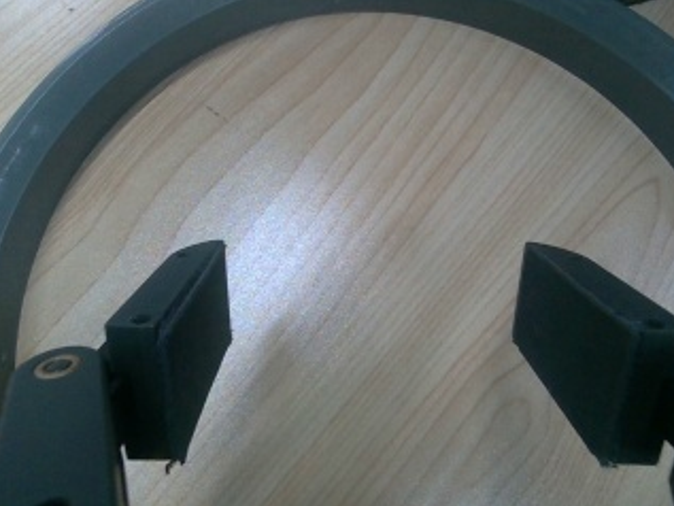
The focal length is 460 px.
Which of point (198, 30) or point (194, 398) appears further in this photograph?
point (198, 30)

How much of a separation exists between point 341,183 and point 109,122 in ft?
0.27

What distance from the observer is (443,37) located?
0.17 m

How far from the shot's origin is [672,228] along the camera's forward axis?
0.15 meters

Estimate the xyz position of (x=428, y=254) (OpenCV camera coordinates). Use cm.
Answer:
(3.0, 0.0, 15.0)

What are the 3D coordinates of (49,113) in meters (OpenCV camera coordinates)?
(-0.090, -0.044, 0.143)

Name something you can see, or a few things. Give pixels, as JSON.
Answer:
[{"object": "ring", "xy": [11, 177]}]

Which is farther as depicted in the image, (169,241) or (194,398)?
(169,241)

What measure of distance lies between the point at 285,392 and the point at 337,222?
0.06 meters

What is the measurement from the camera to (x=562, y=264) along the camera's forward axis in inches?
3.52

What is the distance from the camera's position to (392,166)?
15.8 cm

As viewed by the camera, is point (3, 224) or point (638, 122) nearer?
point (3, 224)

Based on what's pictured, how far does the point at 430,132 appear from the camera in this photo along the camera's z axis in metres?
0.16

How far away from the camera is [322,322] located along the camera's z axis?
0.471 ft

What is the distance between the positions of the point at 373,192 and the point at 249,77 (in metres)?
0.06

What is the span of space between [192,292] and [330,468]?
0.256ft

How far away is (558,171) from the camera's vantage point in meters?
0.16

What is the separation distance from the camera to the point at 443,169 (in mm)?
159
